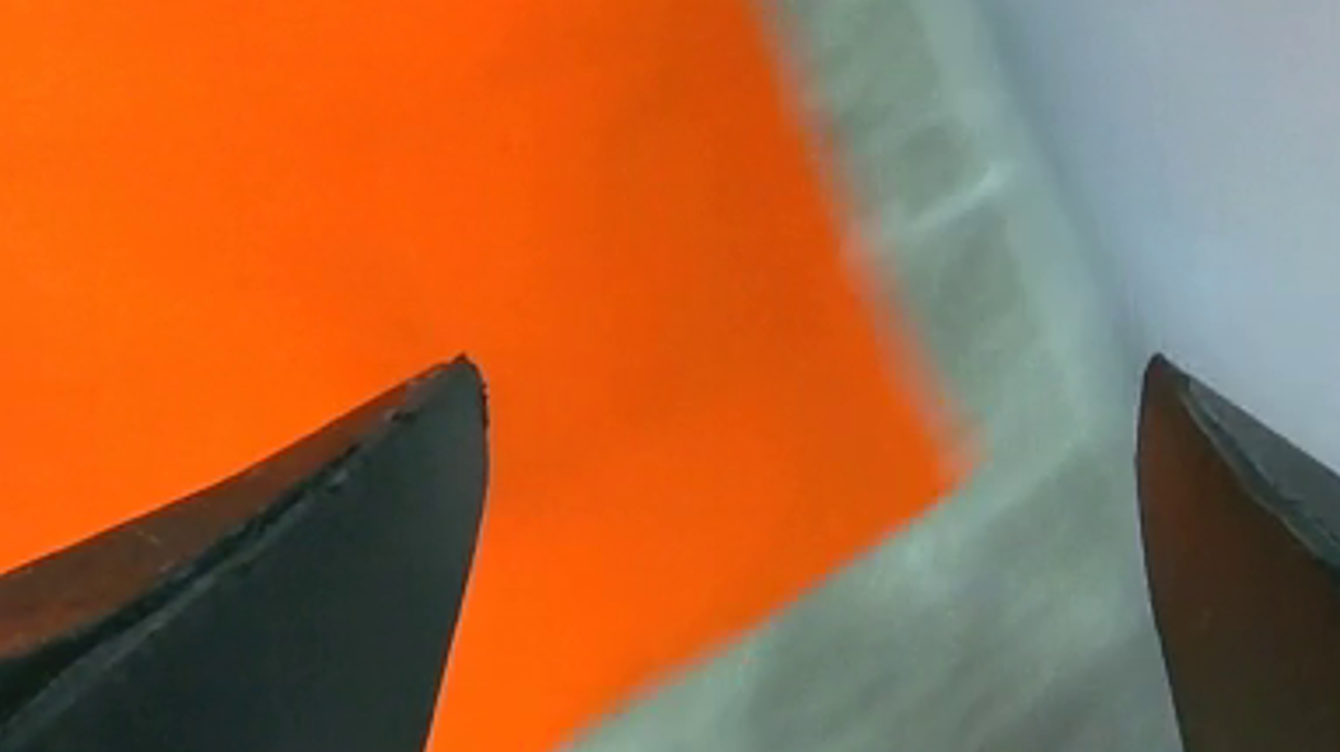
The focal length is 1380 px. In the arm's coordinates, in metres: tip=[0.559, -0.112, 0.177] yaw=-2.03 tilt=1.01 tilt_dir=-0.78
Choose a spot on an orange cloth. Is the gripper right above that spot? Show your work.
Orange cloth: pixel (208, 89)
Where the gripper would land: (503, 354)
Offset right in the picture ~ -0.058 m
Offset up in the picture ~ 0.053 m
Picture right, in the arm's axes = (cos(yaw), sin(yaw)) = (cos(-2.03), sin(-2.03)) = (-0.443, -0.896)
Picture up, in the arm's axes = (-sin(yaw), cos(yaw)) = (0.896, -0.443)
Move = offset right * picture right + offset up * picture up = -0.058 * (-0.443, -0.896) + 0.053 * (0.896, -0.443) = (0.073, 0.028) m
Target = tip + move = (0.559, -0.112) + (0.073, 0.028) = (0.632, -0.084) m
Distance to move = sqrt(0.073**2 + 0.028**2) = 0.078 m
Lined up (within 0.02 m)? 0.078 >= 0.02, so no
